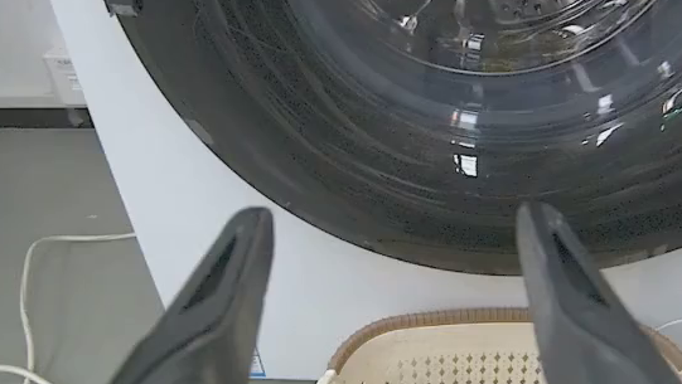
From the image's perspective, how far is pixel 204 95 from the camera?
0.412m

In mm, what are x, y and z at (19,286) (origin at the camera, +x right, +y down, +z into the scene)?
(-426, 126, 870)

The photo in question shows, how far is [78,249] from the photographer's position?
0.919 meters

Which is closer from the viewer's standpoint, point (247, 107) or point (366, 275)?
point (247, 107)

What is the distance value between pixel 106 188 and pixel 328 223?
2.233ft

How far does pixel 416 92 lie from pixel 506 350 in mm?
252

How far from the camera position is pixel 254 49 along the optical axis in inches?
15.87

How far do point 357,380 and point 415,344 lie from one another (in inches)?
2.34

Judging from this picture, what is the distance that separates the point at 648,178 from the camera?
0.387m

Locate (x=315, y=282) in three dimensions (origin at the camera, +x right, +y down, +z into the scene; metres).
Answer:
(-0.021, 0.080, 0.552)

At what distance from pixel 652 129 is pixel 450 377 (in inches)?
11.55

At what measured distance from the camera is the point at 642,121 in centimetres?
38.7

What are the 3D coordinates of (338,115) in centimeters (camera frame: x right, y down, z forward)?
(-0.1, -5.2, 42.6)

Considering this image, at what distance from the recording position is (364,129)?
42.9 cm

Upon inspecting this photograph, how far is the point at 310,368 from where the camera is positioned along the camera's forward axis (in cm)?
63.0

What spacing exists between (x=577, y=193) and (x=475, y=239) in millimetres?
78

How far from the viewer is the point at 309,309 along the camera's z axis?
22.59 inches

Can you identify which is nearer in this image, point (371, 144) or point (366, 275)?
point (371, 144)

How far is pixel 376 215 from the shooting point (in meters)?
0.441

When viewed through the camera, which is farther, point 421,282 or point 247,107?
point 421,282

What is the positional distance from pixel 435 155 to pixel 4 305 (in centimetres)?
67.4
